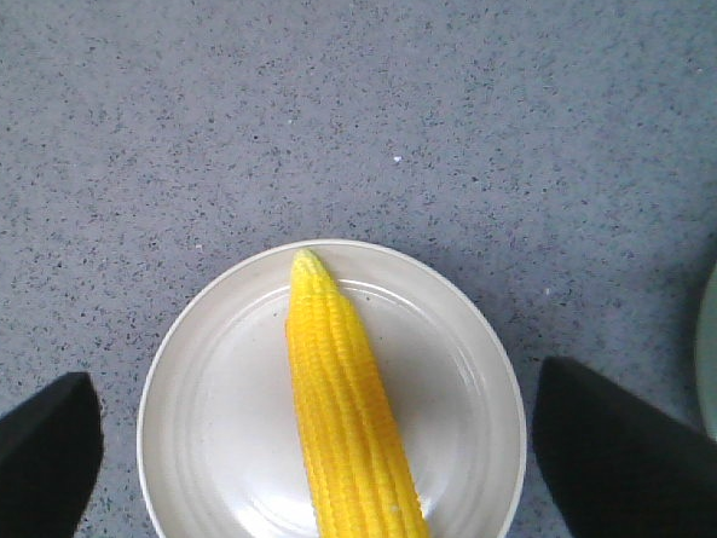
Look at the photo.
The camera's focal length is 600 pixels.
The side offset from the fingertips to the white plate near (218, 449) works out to five centimetres to the left.
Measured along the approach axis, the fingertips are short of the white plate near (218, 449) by sixteen centimetres.
